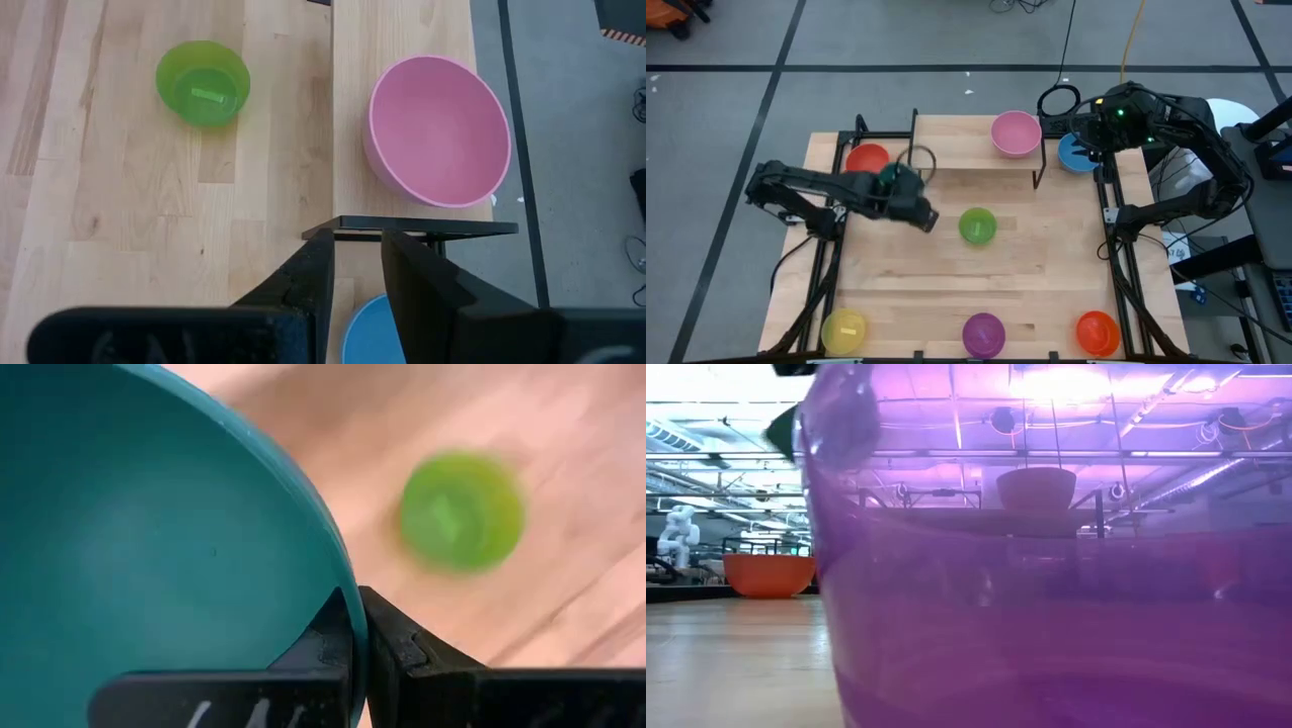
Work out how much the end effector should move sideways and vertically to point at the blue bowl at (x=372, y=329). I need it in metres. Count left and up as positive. -0.058, -0.283
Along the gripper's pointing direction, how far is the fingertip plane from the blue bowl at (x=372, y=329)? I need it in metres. 0.253
